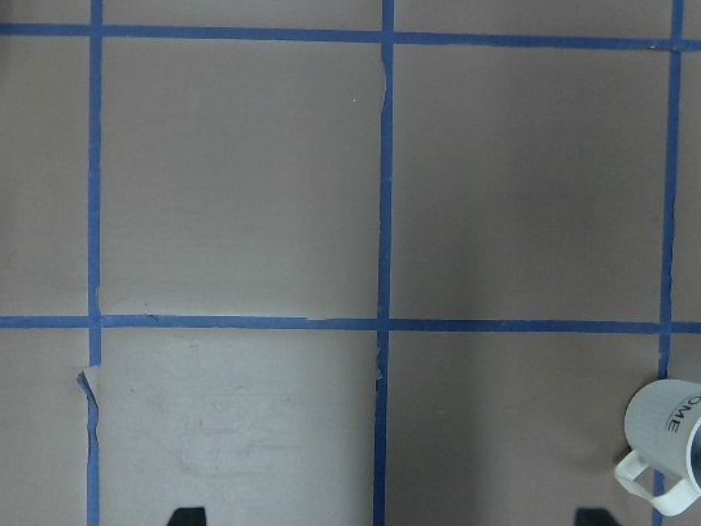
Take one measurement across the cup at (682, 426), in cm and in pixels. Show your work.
Actual size ≈ 10.0 cm
Edges: (682, 381), (682, 509)
Apparent size = 509 - 381 = 128 px
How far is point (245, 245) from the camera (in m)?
0.502
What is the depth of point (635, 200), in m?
0.508
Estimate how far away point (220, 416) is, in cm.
50.6
